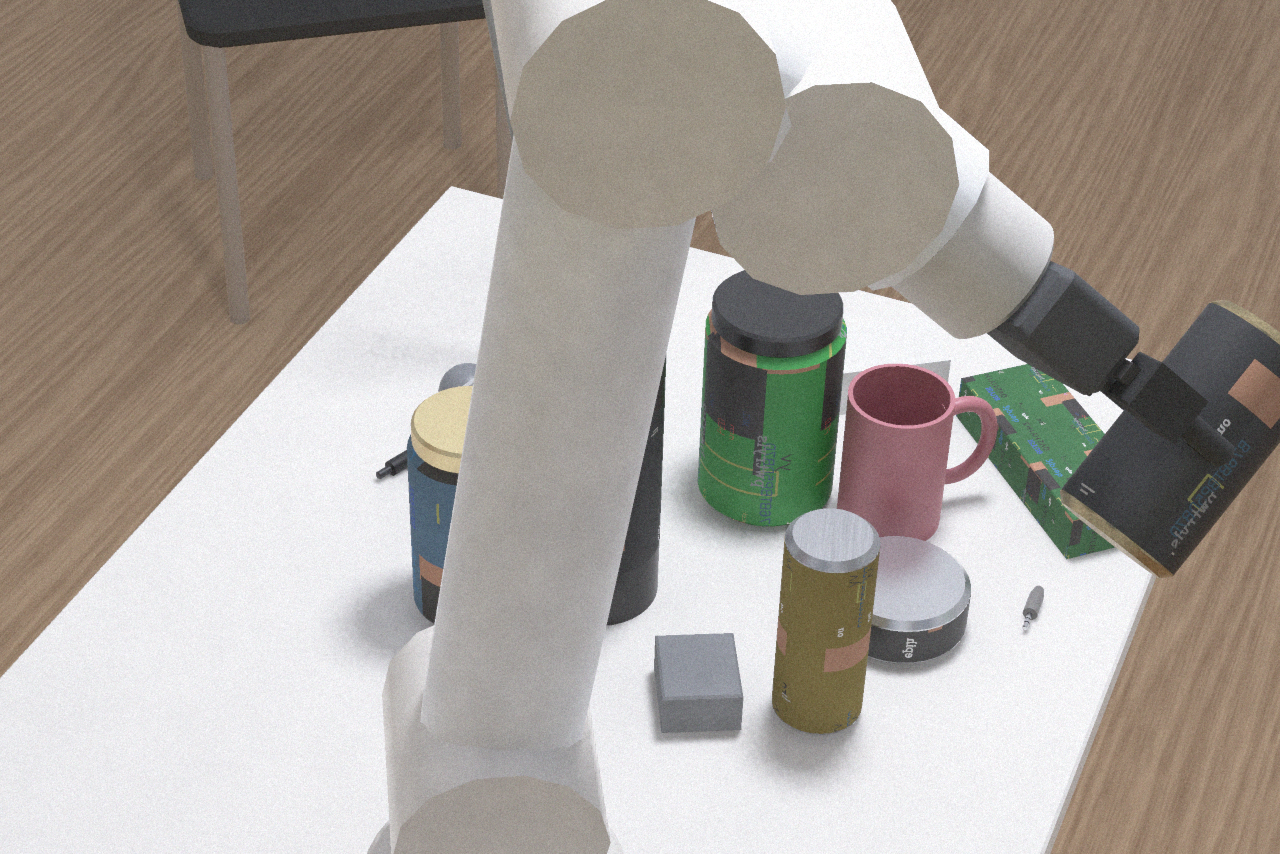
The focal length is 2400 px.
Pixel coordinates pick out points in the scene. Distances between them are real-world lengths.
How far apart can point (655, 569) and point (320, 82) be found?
2.498 meters

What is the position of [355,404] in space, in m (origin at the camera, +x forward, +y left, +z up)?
(1.625, 0.193, 0.015)

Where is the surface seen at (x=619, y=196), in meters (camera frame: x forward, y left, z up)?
(0.940, 0.008, 0.090)

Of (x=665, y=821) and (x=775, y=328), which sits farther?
(x=775, y=328)

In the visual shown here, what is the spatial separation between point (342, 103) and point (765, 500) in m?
2.390

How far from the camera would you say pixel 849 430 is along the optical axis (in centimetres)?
149.1

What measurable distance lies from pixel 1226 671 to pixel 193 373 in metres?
1.395

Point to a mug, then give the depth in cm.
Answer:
(902, 457), 147.5 cm

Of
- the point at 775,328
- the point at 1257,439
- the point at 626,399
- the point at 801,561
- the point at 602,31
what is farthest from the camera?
the point at 775,328

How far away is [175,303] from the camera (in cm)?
333.7

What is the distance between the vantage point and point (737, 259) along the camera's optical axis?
40.24 inches

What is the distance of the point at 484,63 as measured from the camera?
12.737ft

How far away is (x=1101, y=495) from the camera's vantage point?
43.66 inches

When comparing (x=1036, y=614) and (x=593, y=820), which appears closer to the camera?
(x=593, y=820)

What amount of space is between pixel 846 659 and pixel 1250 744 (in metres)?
1.495

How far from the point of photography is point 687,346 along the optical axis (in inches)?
66.41

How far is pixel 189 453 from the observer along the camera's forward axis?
3077 millimetres

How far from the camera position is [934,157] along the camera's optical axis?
100.2cm

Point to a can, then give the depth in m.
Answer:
[917, 602], 1.430 m
